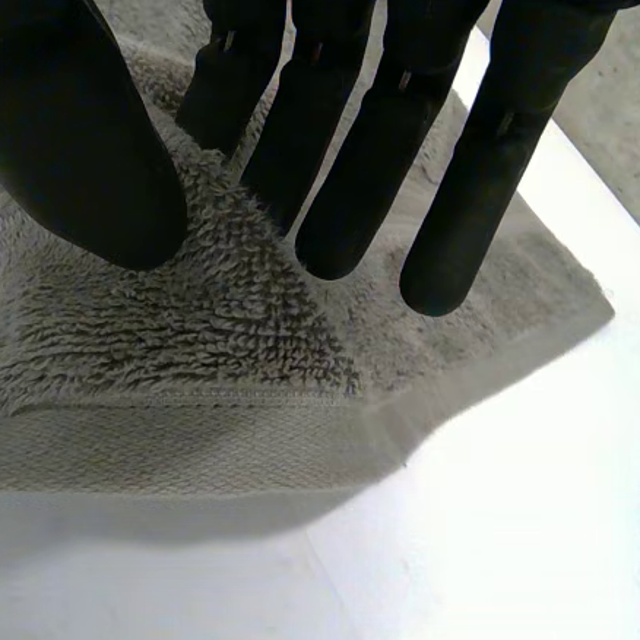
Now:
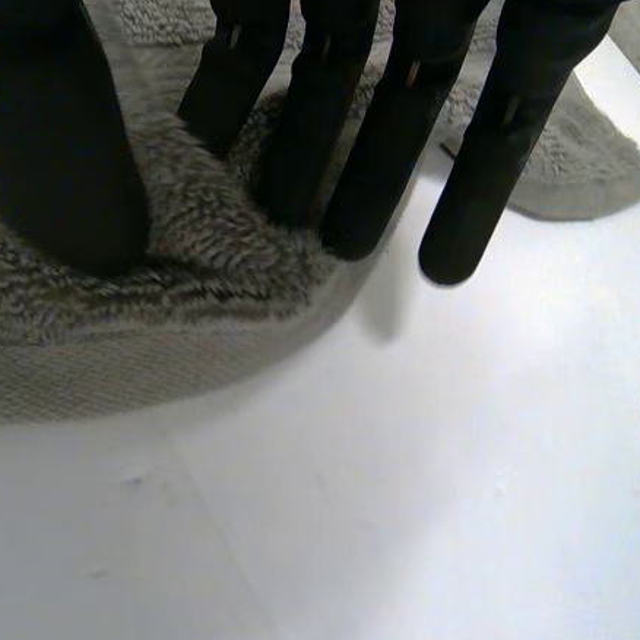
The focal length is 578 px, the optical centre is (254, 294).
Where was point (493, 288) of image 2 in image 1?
[516, 405]
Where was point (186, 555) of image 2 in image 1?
[322, 613]
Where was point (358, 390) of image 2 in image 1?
[425, 490]
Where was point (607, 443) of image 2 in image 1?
[612, 538]
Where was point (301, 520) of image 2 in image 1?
[394, 591]
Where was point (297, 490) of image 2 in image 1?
[389, 567]
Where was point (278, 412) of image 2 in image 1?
[372, 506]
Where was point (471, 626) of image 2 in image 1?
out of view
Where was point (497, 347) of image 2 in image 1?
[522, 454]
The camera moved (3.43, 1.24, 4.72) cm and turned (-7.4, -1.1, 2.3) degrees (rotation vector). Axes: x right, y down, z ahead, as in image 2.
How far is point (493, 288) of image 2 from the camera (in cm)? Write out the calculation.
Same point in image 1: (516, 405)
Lens distortion: small
Without the rotation = (516, 405) rotated by (7.4, 1.1, -2.3) degrees = (528, 319)
Disparity in x = 528 - 493 = 35 px
Pixels from centre = 528 - 254 = 274 px
Depth = (focal length · move right - pixels from centre · move ahead) / disparity = (578 · 3.43 - 274 · 4.72) / 35 = (1982.54 - 1293.28) / 35 = 689.26 / 35 = 19.7 cm
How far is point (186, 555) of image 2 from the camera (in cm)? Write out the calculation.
Same point in image 1: (322, 613)
Lens distortion: small
Without the rotation = (322, 613) rotated by (7.4, 1.1, -2.3) degrees = (340, 519)
Disparity in x = 340 - 186 = 154 px
Pixels from centre = 340 - 254 = 86 px
Depth = (focal length · move right - pixels from centre · move ahead) / disparity = (578 · 3.43 - 86 · 4.72) / 154 = (1982.54 - 405.92) / 154 = 1576.62 / 154 = 10.2 cm
